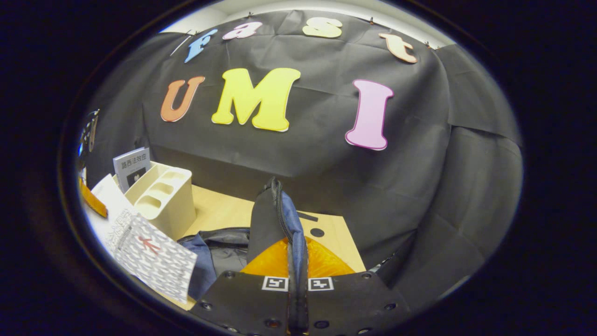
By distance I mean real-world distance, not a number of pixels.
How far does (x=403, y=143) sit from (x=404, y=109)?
0.15 metres

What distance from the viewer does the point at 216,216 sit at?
528 mm

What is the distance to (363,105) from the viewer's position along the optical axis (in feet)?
1.42

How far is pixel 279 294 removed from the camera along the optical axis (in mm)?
54

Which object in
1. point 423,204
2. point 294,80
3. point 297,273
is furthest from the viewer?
point 423,204

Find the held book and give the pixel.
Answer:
(149,254)

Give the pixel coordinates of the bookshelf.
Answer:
(165, 198)

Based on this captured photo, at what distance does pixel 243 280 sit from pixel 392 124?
61.1 centimetres

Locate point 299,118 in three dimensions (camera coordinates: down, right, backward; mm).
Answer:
(-260, 15, -513)

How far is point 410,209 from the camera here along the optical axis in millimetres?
548

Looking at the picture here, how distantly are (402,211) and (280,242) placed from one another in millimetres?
670

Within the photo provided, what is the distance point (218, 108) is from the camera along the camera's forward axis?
1.781 ft

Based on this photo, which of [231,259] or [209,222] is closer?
[231,259]

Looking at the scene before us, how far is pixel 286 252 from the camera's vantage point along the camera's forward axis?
107 mm

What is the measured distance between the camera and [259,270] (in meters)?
0.08

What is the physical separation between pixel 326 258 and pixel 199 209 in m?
0.61

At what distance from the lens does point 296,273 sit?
0.08m

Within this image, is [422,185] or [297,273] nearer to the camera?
[297,273]

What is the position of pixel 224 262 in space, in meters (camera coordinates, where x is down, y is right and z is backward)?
(0.229, -0.180, -0.304)
